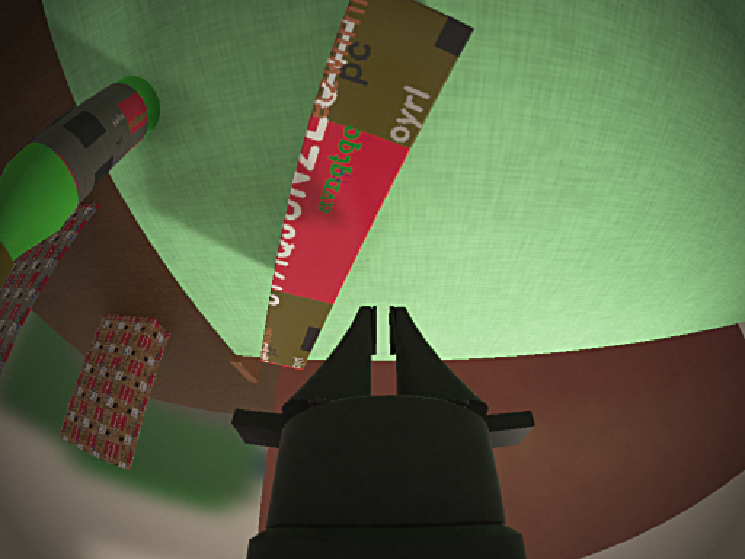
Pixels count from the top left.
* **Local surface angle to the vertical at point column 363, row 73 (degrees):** 90°
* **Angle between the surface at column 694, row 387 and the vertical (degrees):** 0°
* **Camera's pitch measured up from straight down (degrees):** 51°
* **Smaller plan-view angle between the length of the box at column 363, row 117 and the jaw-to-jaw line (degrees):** 70°
